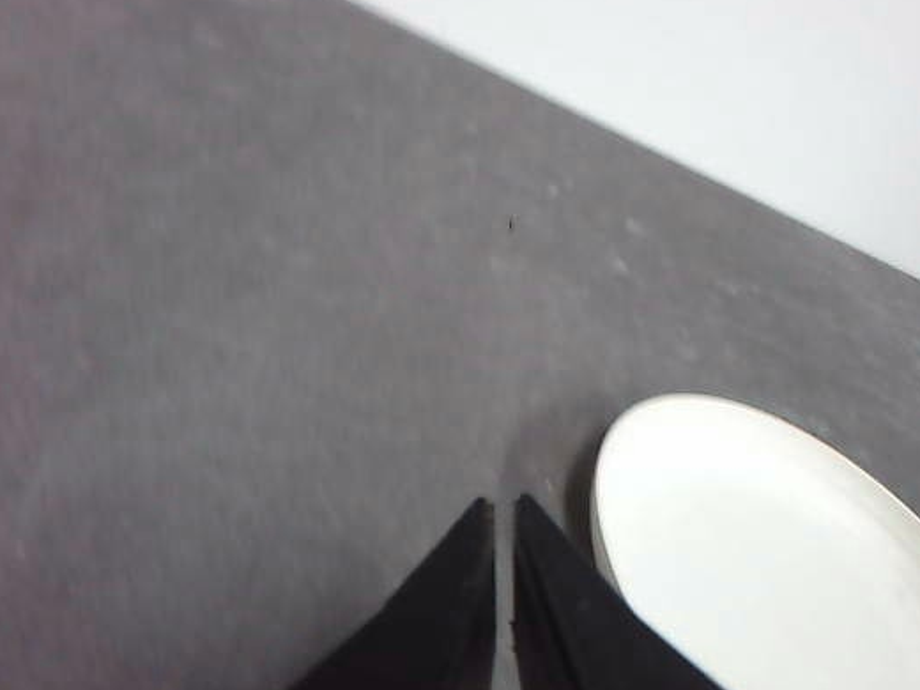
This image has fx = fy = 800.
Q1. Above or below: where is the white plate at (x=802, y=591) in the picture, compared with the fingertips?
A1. below

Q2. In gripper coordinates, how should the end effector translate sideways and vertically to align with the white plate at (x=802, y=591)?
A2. right: 119 mm; down: 143 mm

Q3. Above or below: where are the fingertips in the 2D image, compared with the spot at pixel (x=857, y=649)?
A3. above

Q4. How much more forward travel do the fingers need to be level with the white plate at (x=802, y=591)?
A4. roughly 164 mm

